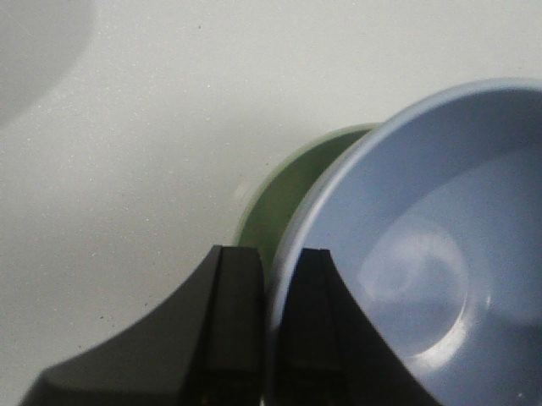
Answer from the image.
> What's the distance from my viewpoint to point [323, 253]? Answer in a sentence.
Relative to the camera, point [323, 253] sits at a depth of 11.2 cm.
> What depth would a depth sensor at the camera report for point [329, 81]? Answer in a sentence.
Relative to the camera, point [329, 81] sits at a depth of 22.9 cm.
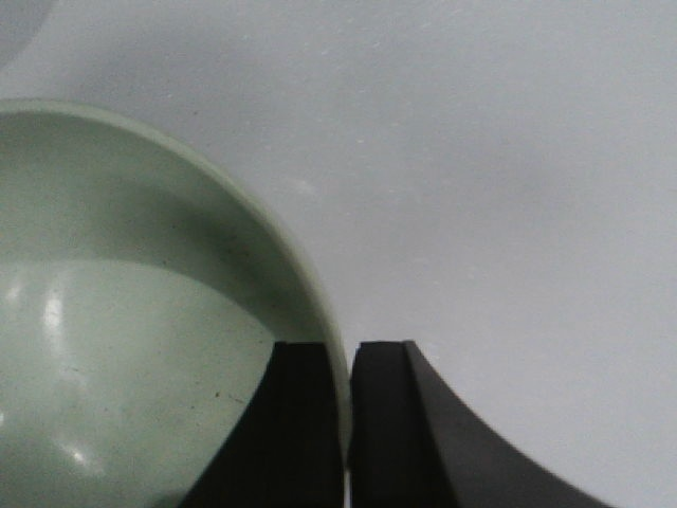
> What's the distance from my viewpoint to point [422, 198]? Answer in a sentence.
Relative to the camera, point [422, 198] sits at a depth of 19.1 cm.
> What depth would a depth sensor at the camera report for point [25, 21]? Answer in a sentence.
Relative to the camera, point [25, 21] sits at a depth of 19.7 cm.
